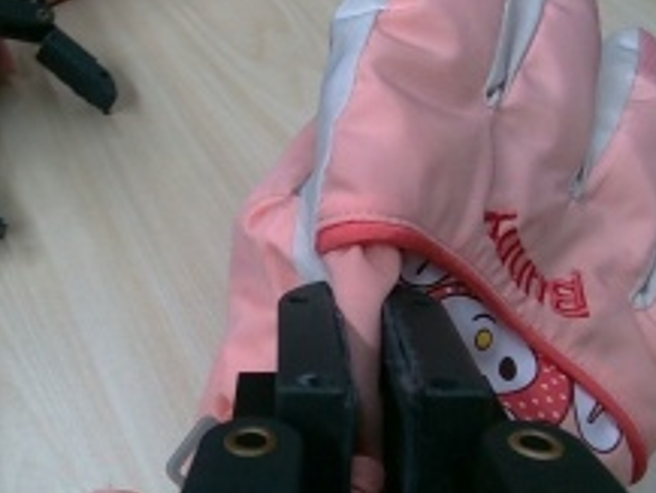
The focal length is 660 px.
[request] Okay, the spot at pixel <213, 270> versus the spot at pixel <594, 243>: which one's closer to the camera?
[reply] the spot at pixel <594, 243>
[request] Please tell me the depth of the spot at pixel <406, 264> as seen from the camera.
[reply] 4.5 inches
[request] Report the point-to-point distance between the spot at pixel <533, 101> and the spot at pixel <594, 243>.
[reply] 1.2 inches
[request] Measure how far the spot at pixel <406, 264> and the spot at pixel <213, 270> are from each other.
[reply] 6.2 inches
